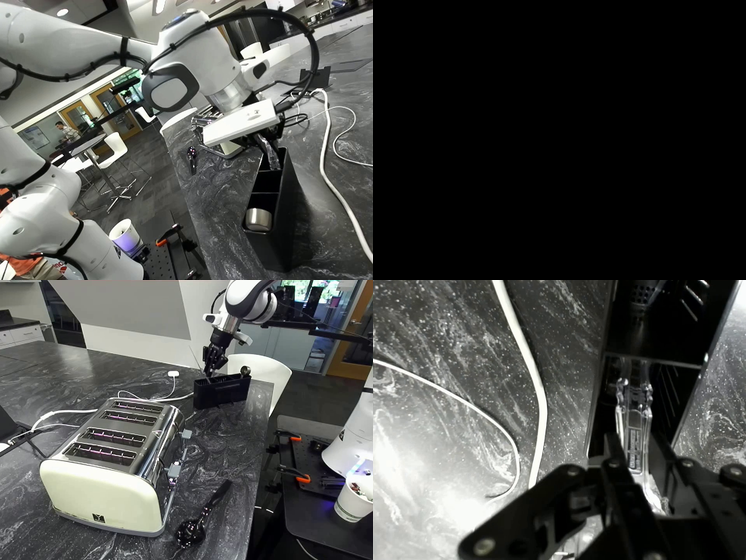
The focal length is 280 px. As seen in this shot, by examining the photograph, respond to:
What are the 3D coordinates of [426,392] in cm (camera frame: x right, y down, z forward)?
(-15.7, -3.3, 35.4)

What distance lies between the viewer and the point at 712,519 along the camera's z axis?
8.2 centimetres

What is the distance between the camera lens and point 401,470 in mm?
450

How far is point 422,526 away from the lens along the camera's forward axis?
535 mm

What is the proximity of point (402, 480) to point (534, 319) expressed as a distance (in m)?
0.346

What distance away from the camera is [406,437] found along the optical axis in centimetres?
40.5

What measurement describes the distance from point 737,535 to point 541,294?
0.248 meters

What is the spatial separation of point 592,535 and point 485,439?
247mm

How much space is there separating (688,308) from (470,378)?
0.238 meters

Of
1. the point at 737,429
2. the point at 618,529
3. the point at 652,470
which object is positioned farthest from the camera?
the point at 737,429

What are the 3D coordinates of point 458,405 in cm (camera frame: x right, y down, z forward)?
(-12.2, -1.7, 35.7)

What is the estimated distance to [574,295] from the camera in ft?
0.849

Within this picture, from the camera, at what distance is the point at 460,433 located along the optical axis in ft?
1.261

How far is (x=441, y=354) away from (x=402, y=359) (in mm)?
48

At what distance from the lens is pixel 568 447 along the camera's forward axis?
37.0 centimetres

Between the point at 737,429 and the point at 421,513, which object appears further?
the point at 421,513

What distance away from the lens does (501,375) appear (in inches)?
12.67

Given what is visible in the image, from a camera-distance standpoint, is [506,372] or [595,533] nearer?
[506,372]

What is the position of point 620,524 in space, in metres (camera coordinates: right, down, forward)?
(0.018, 0.031, 0.082)

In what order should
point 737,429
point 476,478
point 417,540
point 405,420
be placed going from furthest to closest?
point 417,540 > point 476,478 > point 405,420 > point 737,429

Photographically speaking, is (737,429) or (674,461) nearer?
(674,461)

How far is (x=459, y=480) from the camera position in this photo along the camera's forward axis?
44.3cm

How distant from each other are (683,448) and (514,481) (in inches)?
9.38
